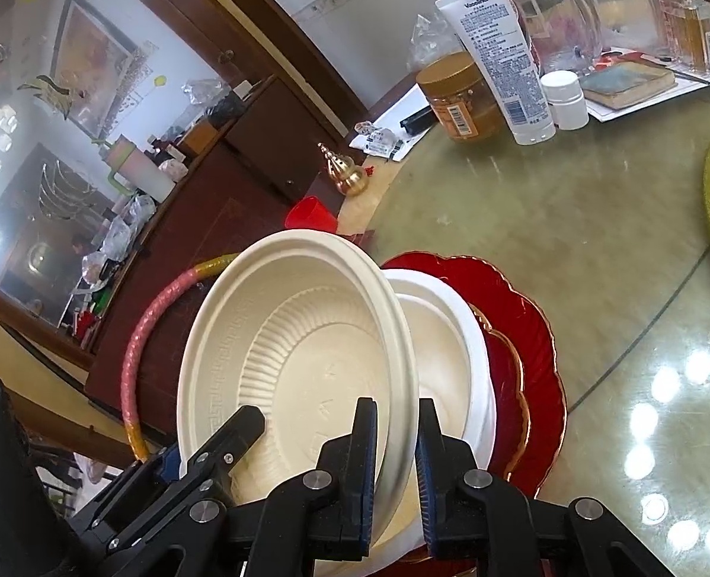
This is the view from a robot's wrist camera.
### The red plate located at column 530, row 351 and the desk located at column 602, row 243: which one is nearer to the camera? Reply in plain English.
That would be the red plate.

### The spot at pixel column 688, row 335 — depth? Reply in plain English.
Approximately 16.0 cm.

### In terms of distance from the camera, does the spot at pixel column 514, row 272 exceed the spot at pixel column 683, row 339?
yes

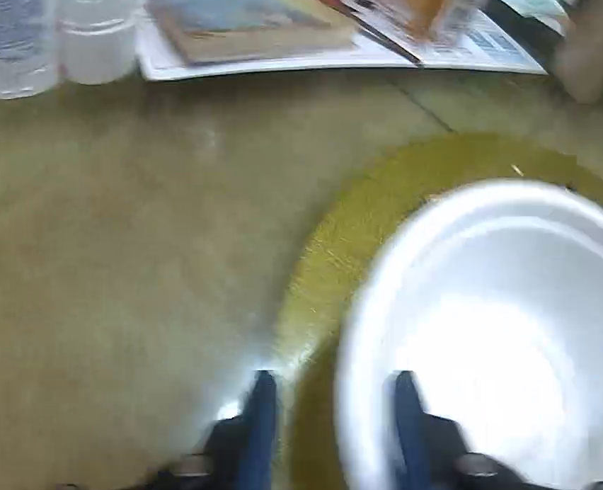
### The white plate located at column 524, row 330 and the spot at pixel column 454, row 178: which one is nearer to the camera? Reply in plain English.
That would be the white plate located at column 524, row 330.

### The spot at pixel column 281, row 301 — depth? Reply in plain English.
Approximately 17.7 cm.

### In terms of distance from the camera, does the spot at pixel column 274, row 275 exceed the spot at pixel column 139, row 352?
yes

